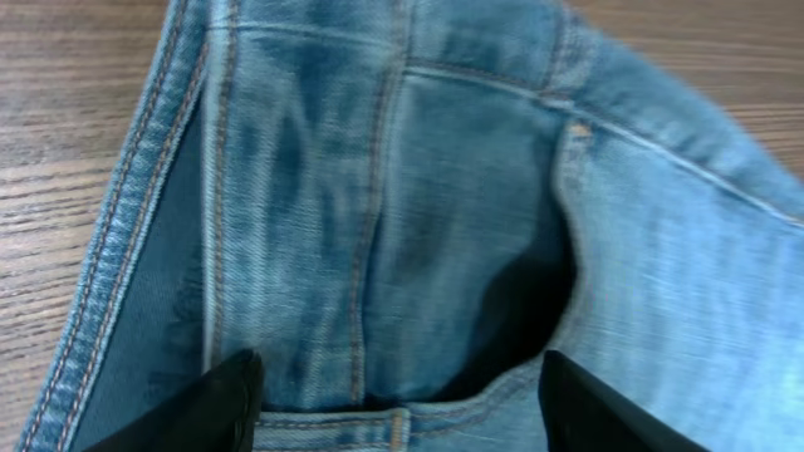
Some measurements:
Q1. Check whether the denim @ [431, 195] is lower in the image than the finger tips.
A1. No.

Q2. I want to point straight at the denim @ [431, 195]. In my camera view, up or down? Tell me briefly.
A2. It has to go up to point at the denim @ [431, 195].

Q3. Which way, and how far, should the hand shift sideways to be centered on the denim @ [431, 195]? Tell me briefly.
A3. Estimate: 0.4in to the right.

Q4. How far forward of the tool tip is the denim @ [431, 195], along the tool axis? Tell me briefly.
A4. Something like 1.9in.

